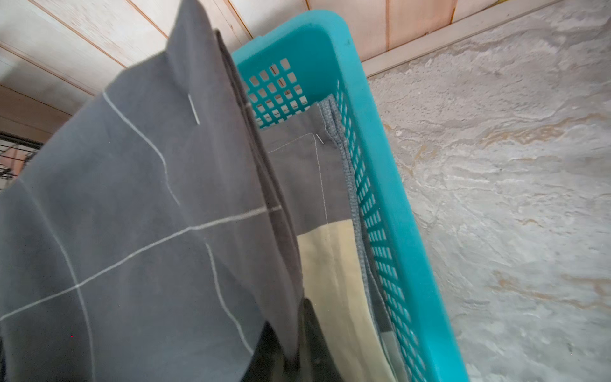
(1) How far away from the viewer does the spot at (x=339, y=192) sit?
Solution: 0.154m
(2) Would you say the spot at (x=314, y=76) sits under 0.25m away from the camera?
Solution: yes
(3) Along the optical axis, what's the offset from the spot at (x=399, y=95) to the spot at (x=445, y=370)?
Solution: -0.124m
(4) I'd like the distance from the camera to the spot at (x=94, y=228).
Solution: 0.111m
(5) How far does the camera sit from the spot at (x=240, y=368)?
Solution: 0.111m
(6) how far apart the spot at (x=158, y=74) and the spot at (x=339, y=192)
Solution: 0.119m
